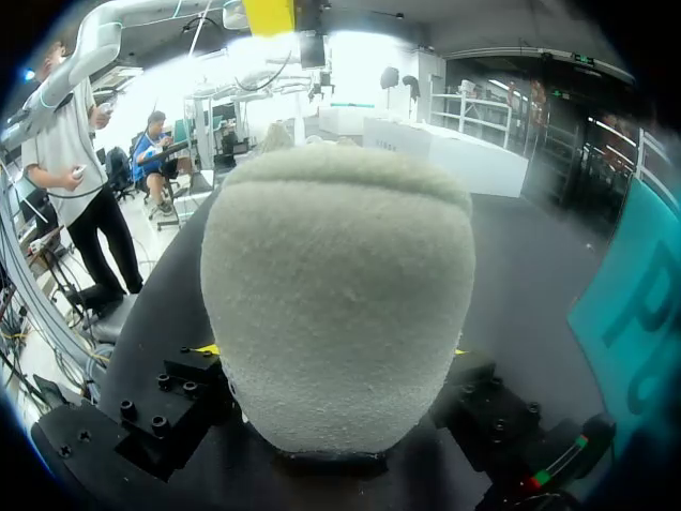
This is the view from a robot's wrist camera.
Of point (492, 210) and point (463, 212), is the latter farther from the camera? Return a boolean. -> False
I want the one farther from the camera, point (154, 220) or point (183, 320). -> Point (154, 220)
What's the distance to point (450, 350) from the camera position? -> 5.1 cm
